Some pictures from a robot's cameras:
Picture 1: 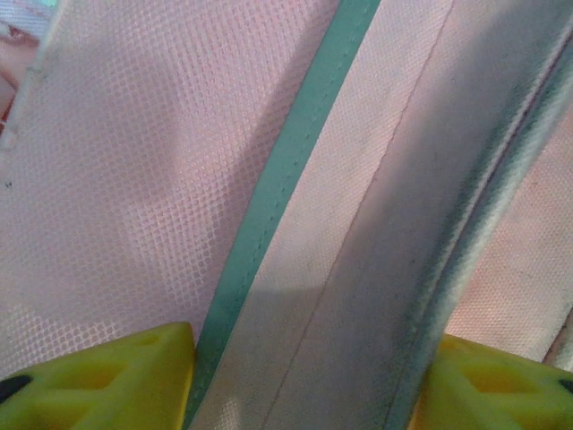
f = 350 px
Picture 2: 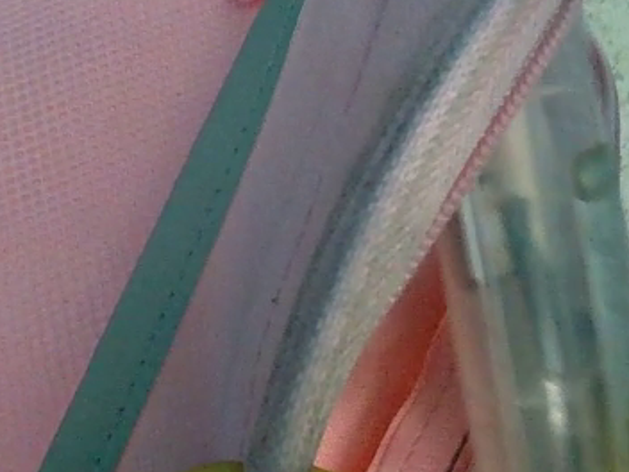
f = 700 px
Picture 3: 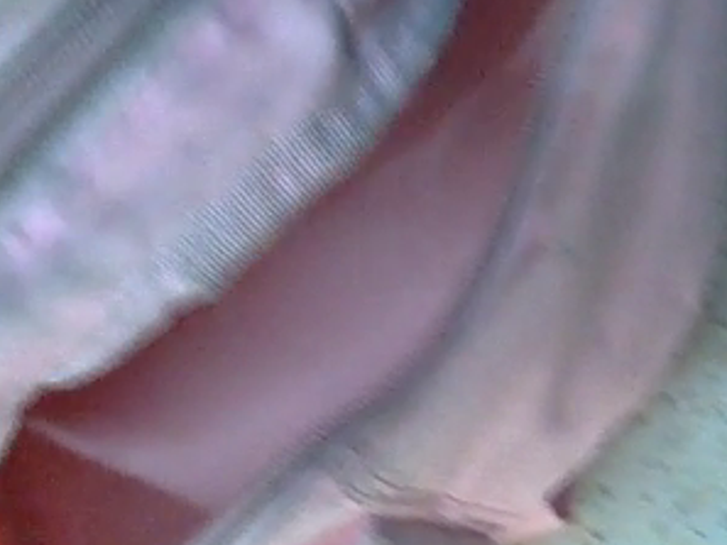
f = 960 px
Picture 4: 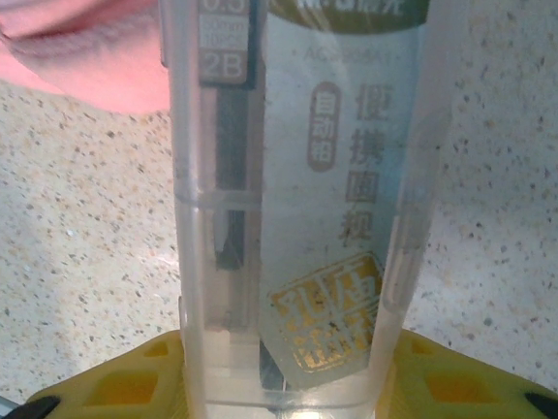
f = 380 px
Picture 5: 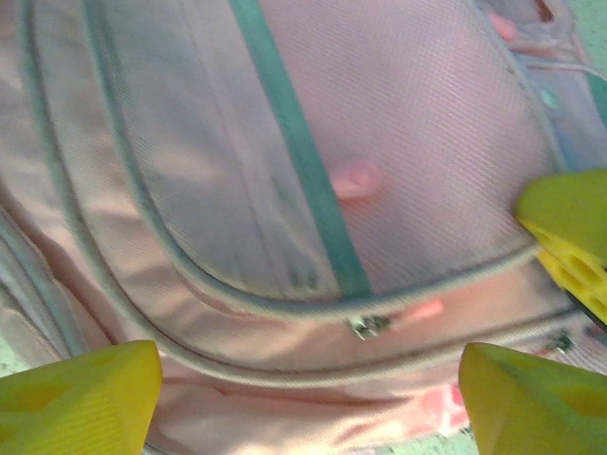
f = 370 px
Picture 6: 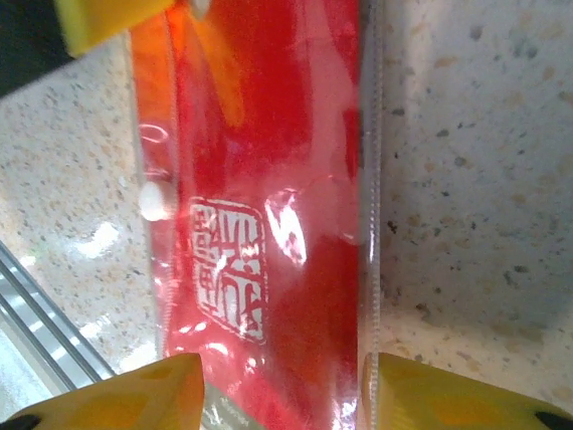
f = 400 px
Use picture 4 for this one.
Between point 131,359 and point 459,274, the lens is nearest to point 131,359.
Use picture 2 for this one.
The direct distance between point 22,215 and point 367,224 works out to 0.106 m.
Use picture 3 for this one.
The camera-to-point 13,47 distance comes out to 0.170 m.
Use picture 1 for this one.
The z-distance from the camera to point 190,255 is 0.095 m.
